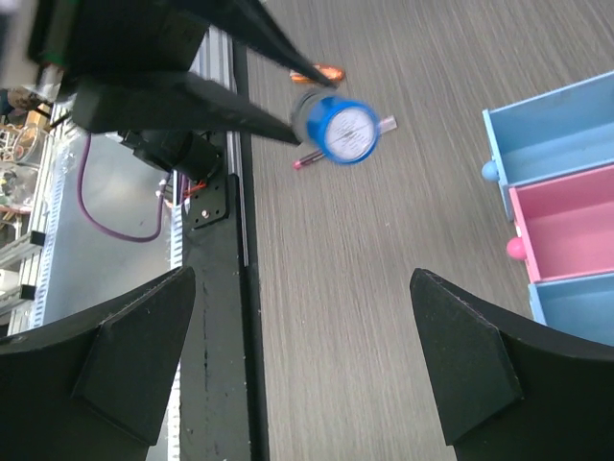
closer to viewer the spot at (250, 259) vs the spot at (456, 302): spot at (456, 302)
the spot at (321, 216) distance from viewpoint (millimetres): 456
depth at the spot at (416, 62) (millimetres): 453
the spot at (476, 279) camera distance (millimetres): 349
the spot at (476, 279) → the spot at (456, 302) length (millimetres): 271
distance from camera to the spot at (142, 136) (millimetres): 451
